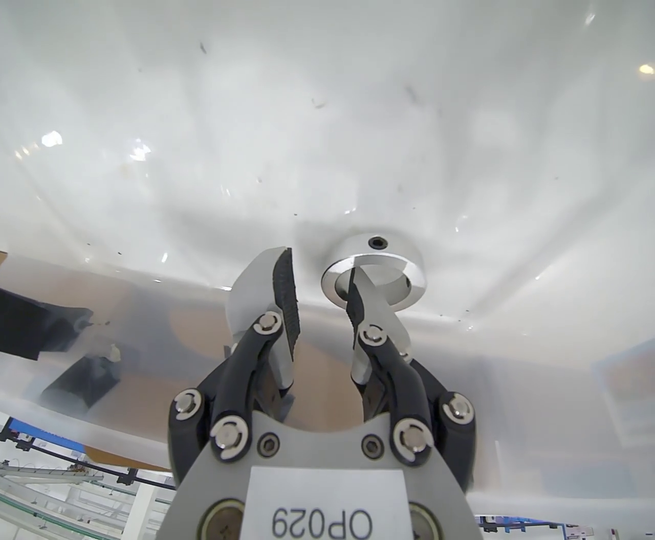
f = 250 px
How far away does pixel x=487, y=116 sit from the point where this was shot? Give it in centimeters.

7.0 centimeters

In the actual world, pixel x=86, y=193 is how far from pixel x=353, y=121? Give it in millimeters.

135 millimeters

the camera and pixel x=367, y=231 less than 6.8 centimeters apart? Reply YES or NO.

NO

